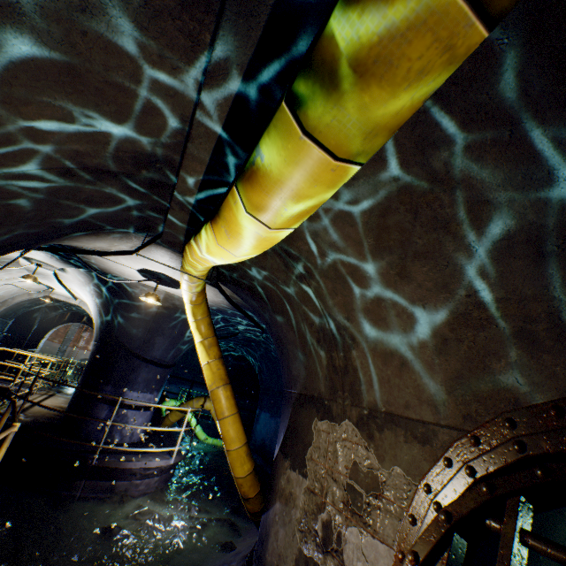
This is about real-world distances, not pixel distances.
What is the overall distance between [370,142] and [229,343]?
1324 cm

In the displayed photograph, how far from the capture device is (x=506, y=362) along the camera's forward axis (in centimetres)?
189

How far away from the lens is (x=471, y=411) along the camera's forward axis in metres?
2.08

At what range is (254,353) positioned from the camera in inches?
514

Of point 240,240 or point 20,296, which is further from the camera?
point 20,296

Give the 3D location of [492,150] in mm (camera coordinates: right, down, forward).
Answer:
(1134, -717, 1534)

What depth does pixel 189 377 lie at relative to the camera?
16.2 m

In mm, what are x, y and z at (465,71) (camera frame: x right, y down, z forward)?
(888, -1030, 1376)

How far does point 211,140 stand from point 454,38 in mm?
1744

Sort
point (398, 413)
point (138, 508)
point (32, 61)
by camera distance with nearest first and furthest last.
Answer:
1. point (32, 61)
2. point (398, 413)
3. point (138, 508)

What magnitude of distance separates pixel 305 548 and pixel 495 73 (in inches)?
173

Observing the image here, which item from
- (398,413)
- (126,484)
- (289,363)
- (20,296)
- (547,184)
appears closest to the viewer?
(547,184)

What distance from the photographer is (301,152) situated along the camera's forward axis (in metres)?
1.04

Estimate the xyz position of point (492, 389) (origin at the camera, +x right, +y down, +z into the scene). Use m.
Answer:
(1.46, 0.74, 1.97)

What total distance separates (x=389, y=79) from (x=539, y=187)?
1248mm

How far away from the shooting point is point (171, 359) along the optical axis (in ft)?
28.2

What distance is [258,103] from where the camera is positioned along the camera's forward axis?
1.75 m

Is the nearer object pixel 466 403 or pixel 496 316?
pixel 496 316

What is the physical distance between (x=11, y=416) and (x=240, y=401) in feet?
38.2

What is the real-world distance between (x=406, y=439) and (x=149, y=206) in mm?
3657

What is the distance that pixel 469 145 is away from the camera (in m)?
1.58

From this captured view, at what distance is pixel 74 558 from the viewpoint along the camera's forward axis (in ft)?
14.6

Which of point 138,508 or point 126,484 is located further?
point 126,484
